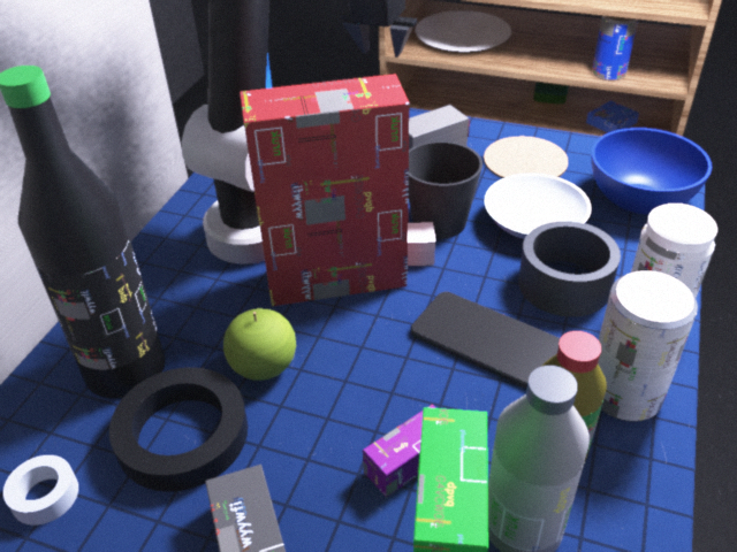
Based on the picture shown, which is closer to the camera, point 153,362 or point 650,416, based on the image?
point 650,416

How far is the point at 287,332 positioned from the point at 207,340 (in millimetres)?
106

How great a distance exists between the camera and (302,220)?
71.1 centimetres

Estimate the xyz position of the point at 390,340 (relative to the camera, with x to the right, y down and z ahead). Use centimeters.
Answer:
(2.2, 6.3, 73.6)

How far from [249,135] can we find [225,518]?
1.017 feet

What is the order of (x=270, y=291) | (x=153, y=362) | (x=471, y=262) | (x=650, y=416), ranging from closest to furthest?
(x=650, y=416)
(x=153, y=362)
(x=270, y=291)
(x=471, y=262)

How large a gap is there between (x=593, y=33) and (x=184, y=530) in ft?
4.742

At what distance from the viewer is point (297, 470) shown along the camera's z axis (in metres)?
0.628

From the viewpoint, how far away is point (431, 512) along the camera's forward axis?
406mm

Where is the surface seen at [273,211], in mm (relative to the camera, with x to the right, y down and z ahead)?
(-88, -60, 698)

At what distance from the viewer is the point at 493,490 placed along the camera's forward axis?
54.1 centimetres

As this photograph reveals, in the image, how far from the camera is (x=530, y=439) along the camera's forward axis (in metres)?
0.486

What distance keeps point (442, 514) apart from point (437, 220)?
1.526 ft

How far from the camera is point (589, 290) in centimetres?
73.2

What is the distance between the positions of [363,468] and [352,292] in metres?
0.216

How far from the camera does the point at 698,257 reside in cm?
67.6

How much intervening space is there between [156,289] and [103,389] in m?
0.147

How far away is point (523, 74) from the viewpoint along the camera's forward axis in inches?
60.32

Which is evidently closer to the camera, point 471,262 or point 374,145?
point 374,145

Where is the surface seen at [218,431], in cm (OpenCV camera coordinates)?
(-12.5, 13.0, 63.1)

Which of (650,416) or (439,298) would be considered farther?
(439,298)

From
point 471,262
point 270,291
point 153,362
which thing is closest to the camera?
point 153,362

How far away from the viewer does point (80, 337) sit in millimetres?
639
